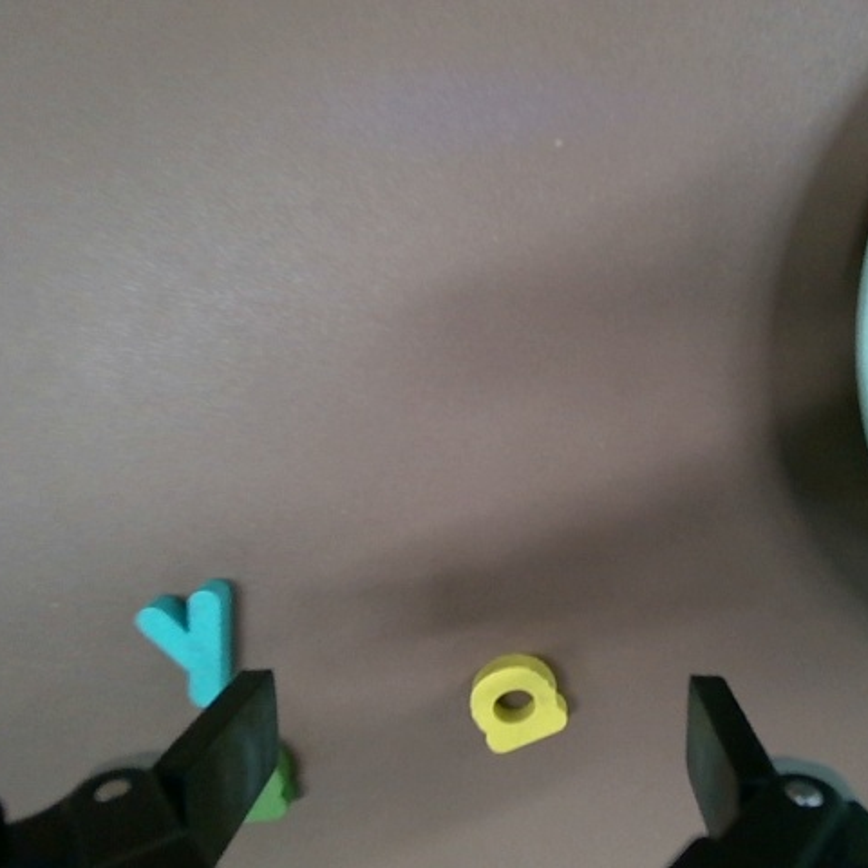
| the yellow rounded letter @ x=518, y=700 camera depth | 203 millimetres |
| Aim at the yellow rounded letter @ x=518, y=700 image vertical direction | Down |
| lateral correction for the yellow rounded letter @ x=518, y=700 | 6 millimetres to the right |
